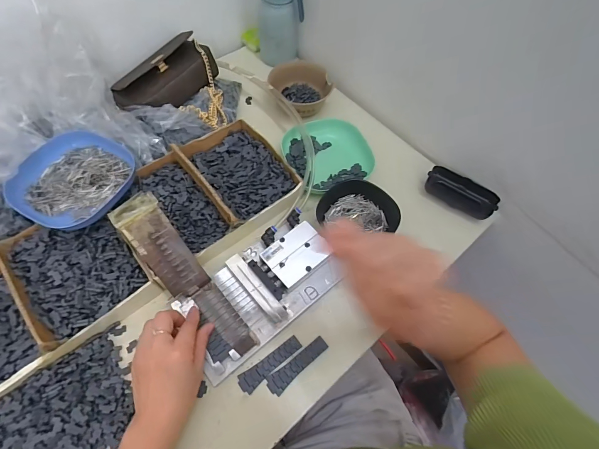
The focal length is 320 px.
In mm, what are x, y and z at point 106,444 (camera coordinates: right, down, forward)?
(-208, 238, 349)

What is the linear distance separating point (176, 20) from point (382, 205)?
0.484 metres

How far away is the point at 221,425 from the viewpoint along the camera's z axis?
1.206 ft

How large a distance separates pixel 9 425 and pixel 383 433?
0.471 m

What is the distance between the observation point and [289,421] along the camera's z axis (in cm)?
36.7

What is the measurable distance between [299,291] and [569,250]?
30.5cm

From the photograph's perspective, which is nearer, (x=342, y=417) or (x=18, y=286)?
(x=18, y=286)

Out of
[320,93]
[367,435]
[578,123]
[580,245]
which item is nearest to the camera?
[578,123]

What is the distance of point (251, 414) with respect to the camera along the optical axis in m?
0.372

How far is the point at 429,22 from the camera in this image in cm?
48.2

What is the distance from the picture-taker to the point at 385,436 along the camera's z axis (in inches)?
19.24

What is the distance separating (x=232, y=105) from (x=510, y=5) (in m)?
0.405

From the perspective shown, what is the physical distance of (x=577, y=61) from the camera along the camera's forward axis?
26.9 centimetres

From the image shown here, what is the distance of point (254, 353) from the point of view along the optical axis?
1.300ft

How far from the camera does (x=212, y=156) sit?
0.515m

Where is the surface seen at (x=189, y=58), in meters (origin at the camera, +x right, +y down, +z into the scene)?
(-0.184, -0.277, 0.539)

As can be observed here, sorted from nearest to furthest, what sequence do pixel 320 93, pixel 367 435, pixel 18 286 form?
pixel 18 286 → pixel 367 435 → pixel 320 93

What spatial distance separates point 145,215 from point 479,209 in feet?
1.568

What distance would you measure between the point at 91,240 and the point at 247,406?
292 mm

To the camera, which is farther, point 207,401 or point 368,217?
point 368,217

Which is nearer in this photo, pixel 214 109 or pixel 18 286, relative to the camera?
pixel 18 286

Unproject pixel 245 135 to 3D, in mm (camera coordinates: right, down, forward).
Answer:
(-88, -146, 530)

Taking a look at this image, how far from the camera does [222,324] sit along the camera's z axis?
15.70 inches
